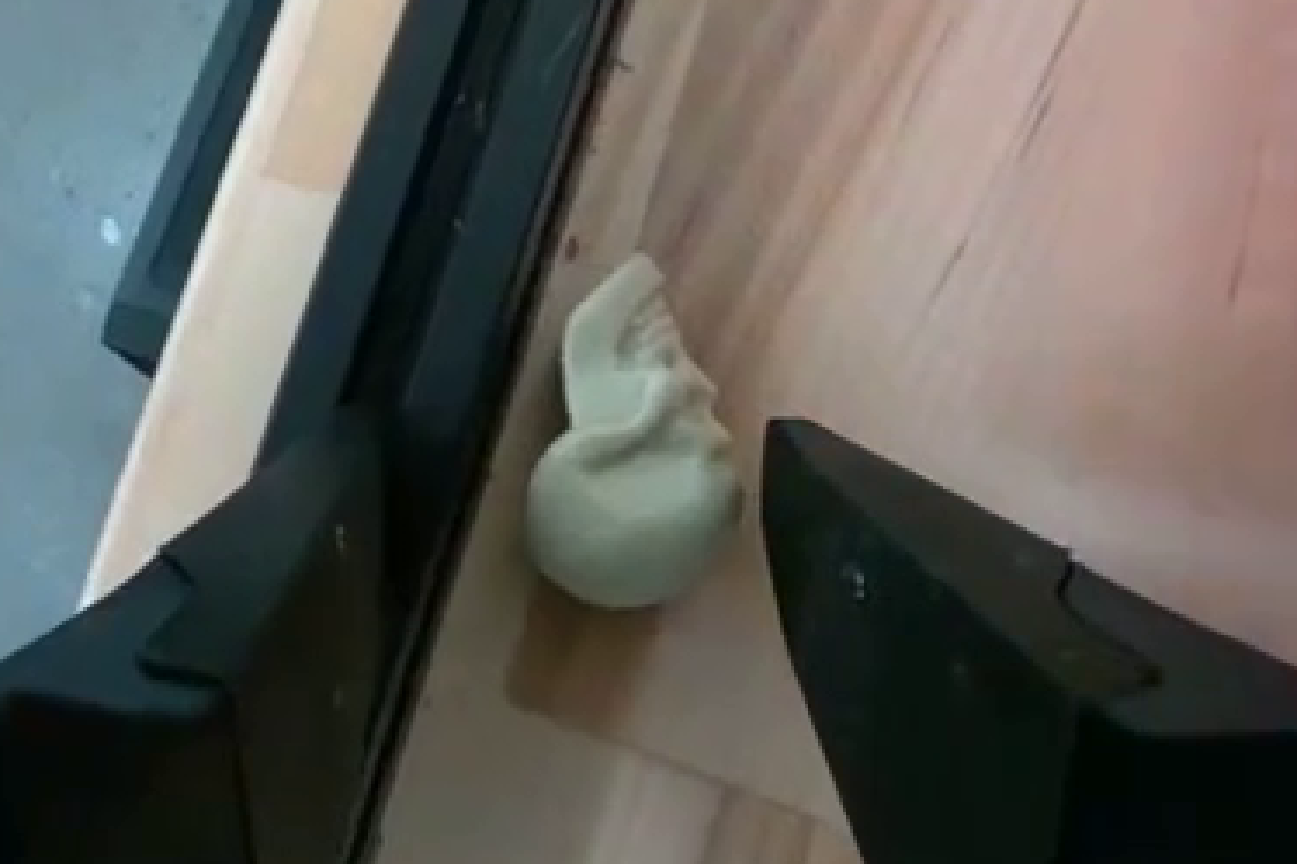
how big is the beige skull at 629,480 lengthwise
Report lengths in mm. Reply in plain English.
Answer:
The longest side of the beige skull at 629,480 is approximately 29 mm.
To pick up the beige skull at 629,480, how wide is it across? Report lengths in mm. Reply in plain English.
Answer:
The span of the beige skull at 629,480 from edge to edge is 16 mm.
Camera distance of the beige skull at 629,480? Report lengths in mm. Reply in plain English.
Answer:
From the lens, the beige skull at 629,480 is about 104 mm away.
